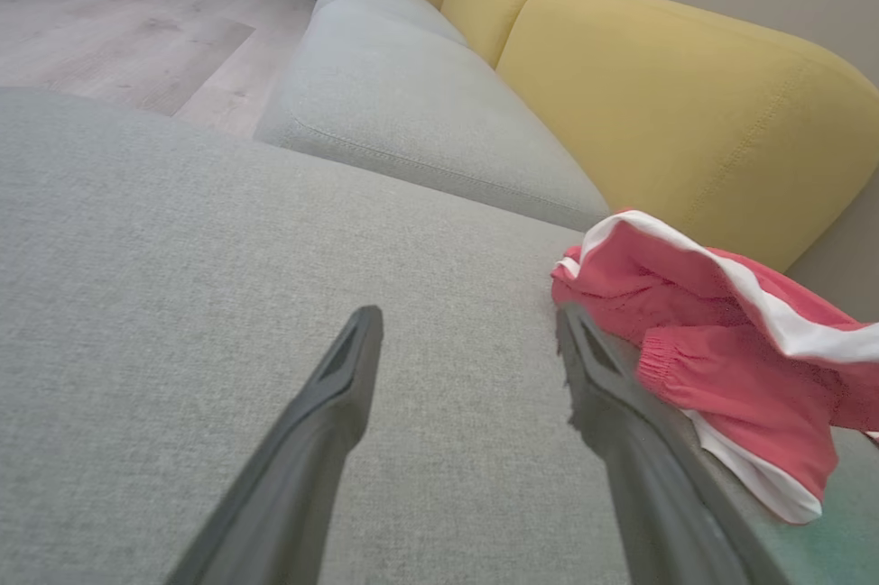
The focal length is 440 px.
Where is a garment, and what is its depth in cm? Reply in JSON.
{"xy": [760, 361], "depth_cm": 25.7}
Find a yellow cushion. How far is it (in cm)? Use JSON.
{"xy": [720, 123], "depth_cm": 64.4}
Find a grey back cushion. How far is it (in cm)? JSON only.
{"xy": [391, 104], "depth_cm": 63.9}
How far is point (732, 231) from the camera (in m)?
0.695
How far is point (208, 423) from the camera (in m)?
0.172
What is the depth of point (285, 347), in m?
0.211
